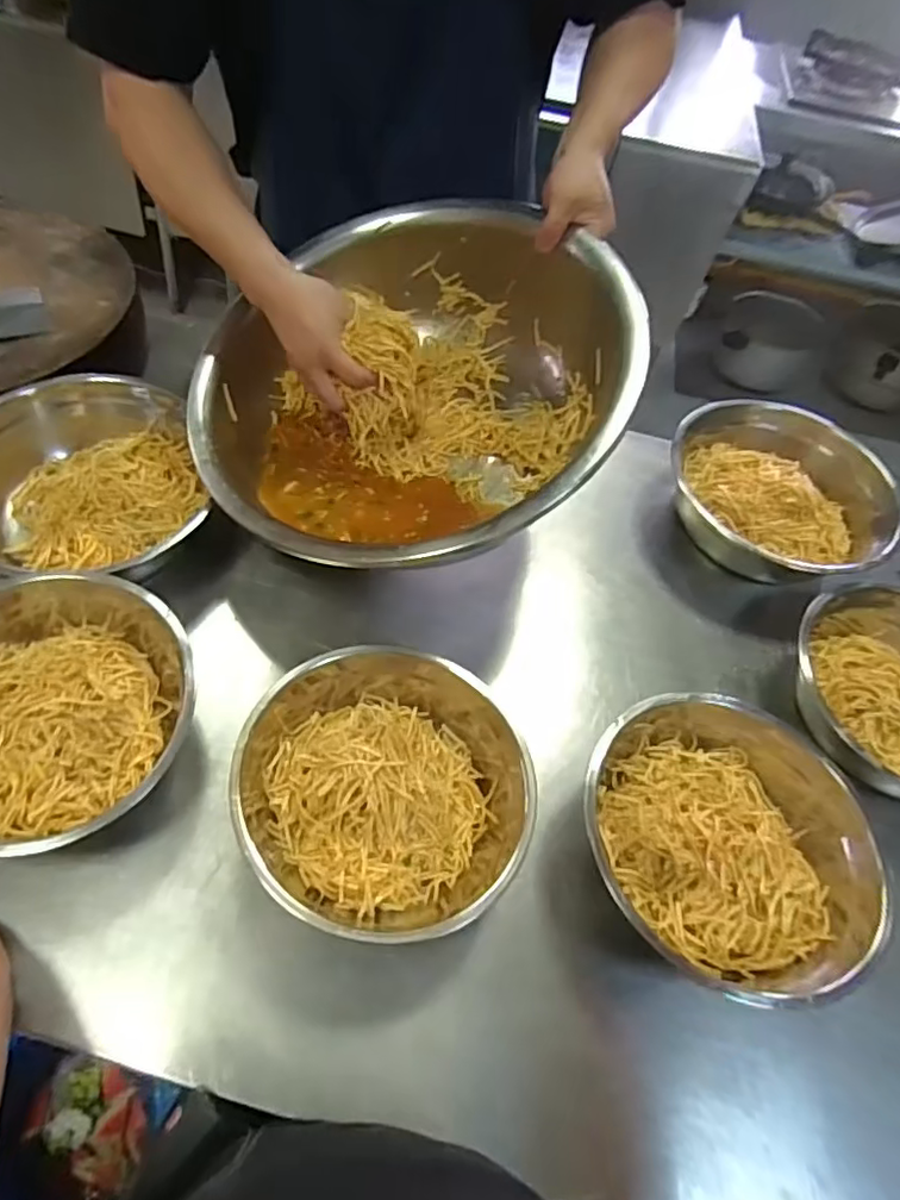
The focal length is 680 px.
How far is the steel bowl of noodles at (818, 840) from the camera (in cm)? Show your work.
Endpoints: (737, 699), (737, 1002)
Actual size ≈ 25.0 cm
Size in the image = 1002 − 699 = 303 px
Distance = focal length × actual size / size in the image = 680 × 25.0 / 303 = 56.1 cm
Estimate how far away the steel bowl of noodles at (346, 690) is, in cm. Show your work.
Endpoints: (228, 790), (536, 790)
Actual size ≈ 26.0 cm
Size in the image = 536 − 228 = 308 px
Distance = focal length × actual size / size in the image = 680 × 26.0 / 308 = 57.4 cm
